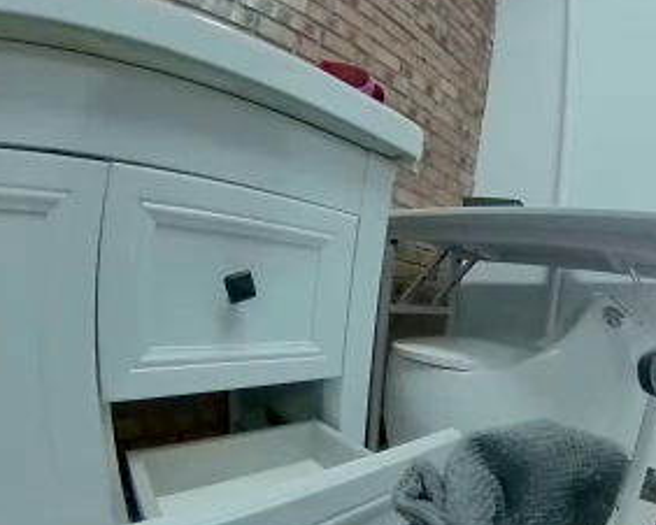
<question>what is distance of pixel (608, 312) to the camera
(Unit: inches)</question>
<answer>21.5 inches</answer>
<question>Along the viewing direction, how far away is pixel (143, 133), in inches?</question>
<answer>13.7 inches</answer>
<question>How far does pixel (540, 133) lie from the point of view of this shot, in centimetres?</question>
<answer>120.0 centimetres</answer>
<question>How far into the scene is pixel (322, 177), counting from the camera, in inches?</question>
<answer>18.0 inches</answer>
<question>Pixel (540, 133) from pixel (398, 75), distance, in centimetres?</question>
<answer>58.5 centimetres</answer>
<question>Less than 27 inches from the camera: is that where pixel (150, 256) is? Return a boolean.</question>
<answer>true</answer>
